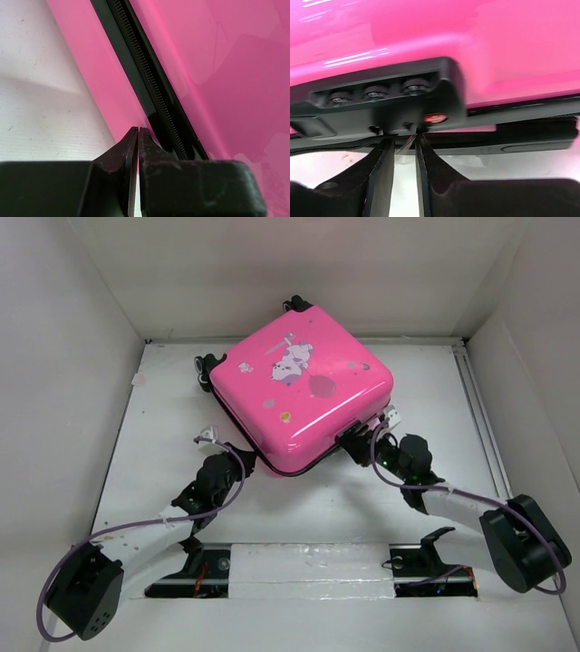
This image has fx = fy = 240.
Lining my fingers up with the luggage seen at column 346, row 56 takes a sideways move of 22 mm left.
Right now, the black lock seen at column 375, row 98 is 57 mm from the gripper tips.
